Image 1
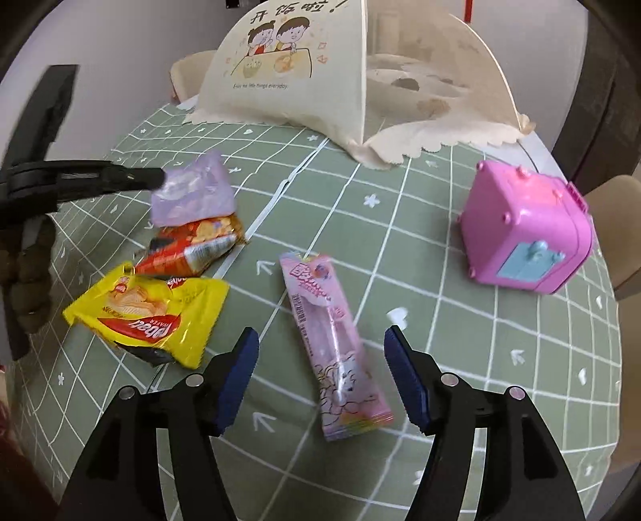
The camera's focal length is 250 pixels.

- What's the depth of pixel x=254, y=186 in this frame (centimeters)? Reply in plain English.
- It's roughly 22.2 cm from the lens.
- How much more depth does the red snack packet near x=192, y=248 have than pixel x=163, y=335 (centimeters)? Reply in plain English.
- I'd say 3.8 cm.
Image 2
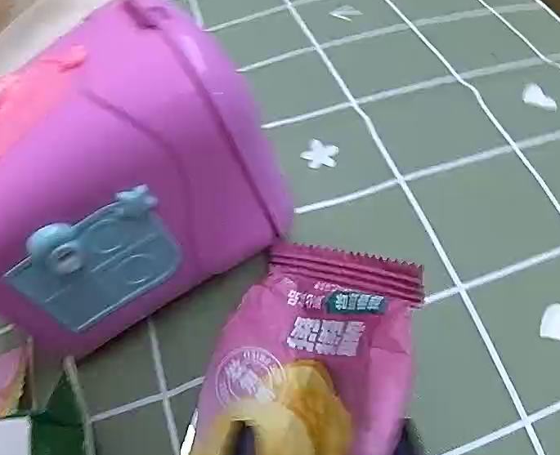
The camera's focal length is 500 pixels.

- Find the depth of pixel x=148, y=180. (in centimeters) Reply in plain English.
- About 11.7 cm from the camera.
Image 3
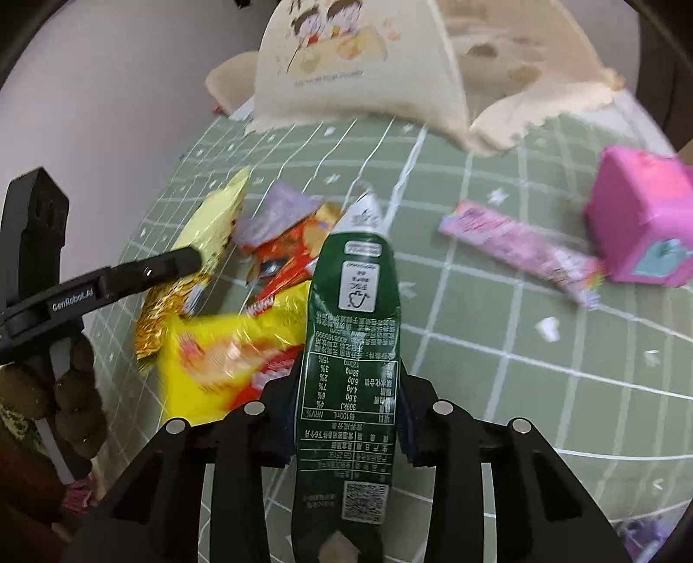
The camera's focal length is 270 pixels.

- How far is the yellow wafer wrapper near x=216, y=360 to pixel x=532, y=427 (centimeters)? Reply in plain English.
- Looks like 15.5 cm.
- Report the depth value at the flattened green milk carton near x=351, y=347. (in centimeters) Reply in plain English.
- The flattened green milk carton near x=351, y=347 sits about 9.5 cm away.
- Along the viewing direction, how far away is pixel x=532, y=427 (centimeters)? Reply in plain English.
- It's about 6.2 cm away.
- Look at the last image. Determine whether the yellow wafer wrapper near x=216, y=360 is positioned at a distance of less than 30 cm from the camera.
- Yes
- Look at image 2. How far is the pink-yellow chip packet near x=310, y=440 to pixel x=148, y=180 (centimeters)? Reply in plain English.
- approx 7.3 cm
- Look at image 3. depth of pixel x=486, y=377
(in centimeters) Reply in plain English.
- It's roughly 12.9 cm from the lens.
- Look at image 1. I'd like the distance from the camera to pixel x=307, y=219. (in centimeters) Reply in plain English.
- Maybe 19.7 cm.
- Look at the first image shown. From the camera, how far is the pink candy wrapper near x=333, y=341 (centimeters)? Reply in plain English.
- I'd estimate 12.5 cm.
